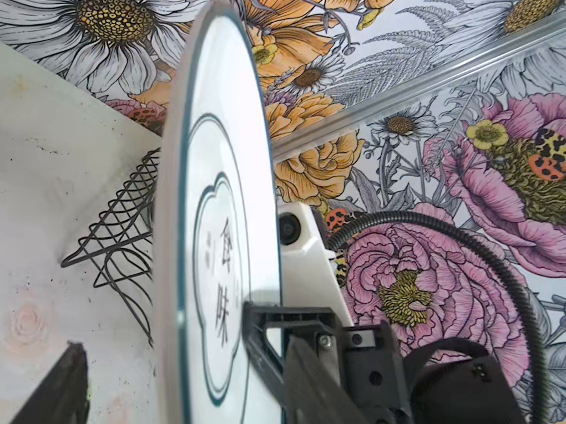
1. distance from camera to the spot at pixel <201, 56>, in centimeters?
10.5 cm
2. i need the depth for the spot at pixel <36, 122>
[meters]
0.408 m
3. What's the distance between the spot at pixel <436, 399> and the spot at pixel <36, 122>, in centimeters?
46.6 cm
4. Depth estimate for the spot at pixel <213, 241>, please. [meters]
0.139 m
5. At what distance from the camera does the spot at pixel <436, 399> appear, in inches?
10.9 in
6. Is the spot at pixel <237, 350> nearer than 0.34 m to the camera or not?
Yep
